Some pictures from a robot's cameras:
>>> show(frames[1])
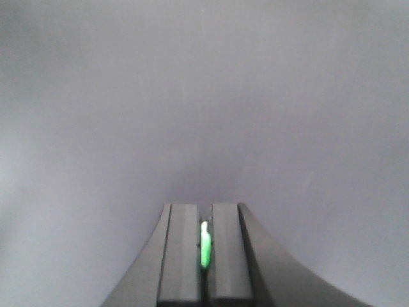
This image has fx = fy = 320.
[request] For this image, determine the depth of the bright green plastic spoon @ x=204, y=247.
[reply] 10 cm
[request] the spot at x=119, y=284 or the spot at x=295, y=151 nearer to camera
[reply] The spot at x=119, y=284
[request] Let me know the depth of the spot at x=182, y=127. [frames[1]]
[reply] 30 cm
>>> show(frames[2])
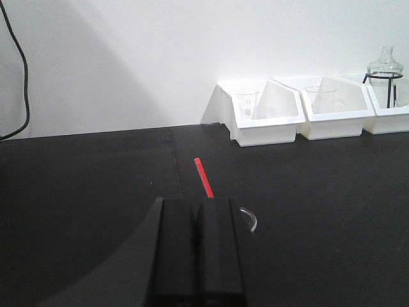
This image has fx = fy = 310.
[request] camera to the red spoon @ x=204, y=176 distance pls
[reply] 51 cm
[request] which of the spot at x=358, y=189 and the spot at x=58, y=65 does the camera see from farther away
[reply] The spot at x=58, y=65
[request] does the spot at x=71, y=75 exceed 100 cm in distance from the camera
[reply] No
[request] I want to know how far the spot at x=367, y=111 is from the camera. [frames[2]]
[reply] 71 cm
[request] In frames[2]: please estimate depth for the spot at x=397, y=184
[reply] 52 cm
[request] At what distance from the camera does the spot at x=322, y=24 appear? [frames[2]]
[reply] 86 cm
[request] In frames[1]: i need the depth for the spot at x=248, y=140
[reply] 30 cm
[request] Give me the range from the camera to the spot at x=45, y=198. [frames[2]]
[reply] 54 cm
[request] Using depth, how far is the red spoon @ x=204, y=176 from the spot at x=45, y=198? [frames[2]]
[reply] 27 cm
